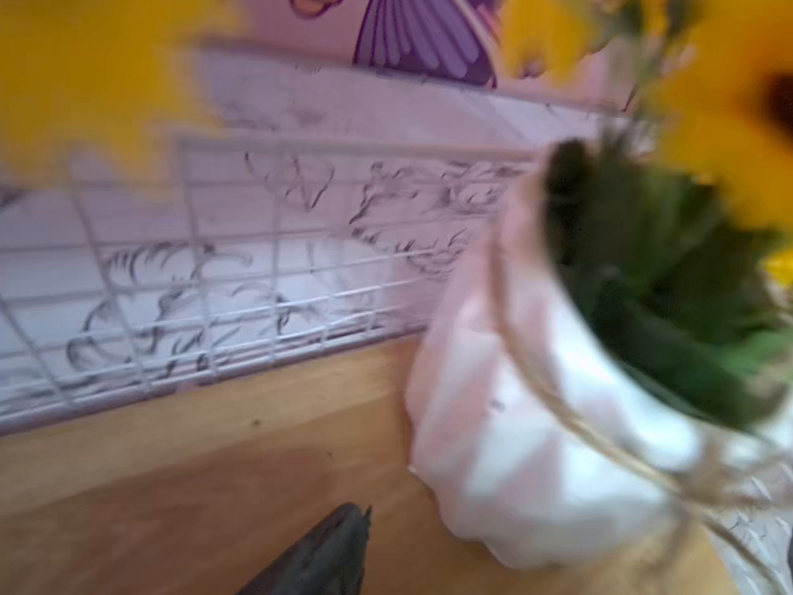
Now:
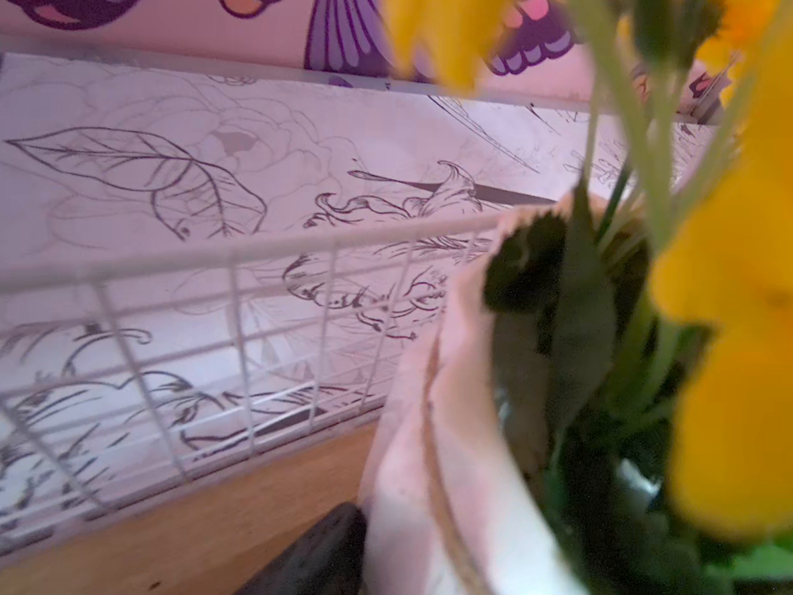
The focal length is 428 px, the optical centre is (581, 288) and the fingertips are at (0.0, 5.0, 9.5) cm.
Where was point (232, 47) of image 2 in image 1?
[297, 42]
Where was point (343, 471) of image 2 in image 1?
[394, 368]
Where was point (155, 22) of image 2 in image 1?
[239, 18]
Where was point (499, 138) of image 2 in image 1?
[521, 129]
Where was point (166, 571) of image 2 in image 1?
[264, 419]
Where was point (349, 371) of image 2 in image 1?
[400, 302]
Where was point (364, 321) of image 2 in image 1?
[413, 265]
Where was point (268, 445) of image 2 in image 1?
[334, 348]
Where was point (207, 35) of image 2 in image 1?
[279, 30]
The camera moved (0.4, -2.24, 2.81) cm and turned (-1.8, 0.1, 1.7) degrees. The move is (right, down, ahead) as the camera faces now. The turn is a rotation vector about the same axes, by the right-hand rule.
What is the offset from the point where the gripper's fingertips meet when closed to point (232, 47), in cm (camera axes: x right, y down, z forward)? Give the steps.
In image 1: (297, 42)
Lens distortion: small
With the camera's turn undone = (297, 42) rotated by (1.8, -0.1, -1.7) degrees = (283, 32)
Disparity in x = 283 − 232 = 51 px
Pixels from centre = 283 − 581 = -298 px
Depth = (focal length × move right − pixels from centre × move ahead) ÷ disparity = (428 × 0.4 − (-298) × 2.81) ÷ 51 = (171.2 − (-837.38)) ÷ 51 = 1008.58 ÷ 51 = 19.8 cm
Right of the camera ≈ -16.2 cm
Down from the camera ≈ -10.5 cm
Offset = (right, down, depth) − fingertips = (-16.2, -10.5, 19.8) − (0.0, 5.0, 9.5) = (-16.2, -15.5, 10.3) cm
Between the fingers? no
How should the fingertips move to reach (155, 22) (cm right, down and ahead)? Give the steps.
In image 1: (239, 18)
Lens distortion: small
With the camera's turn undone = (239, 18) rotated by (1.8, -0.1, -1.7) degrees = (223, 9)
Disparity in x = 223 − 155 = 68 px
Pixels from centre = 223 − 581 = -358 px
Depth = (focal length × move right − pixels from centre × move ahead) ÷ disparity = (428 × 0.4 − (-358) × 2.81) ÷ 68 = (171.2 − (-1005.98)) ÷ 68 = 1177.18 ÷ 68 = 17.3 cm
Right of the camera ≈ -17.3 cm
Down from the camera ≈ -10.1 cm
Offset = (right, down, depth) − fingertips = (-17.3, -10.1, 17.3) − (0.0, 5.0, 9.5) = (-17.3, -15.1, 7.8) cm
Between the fingers? no
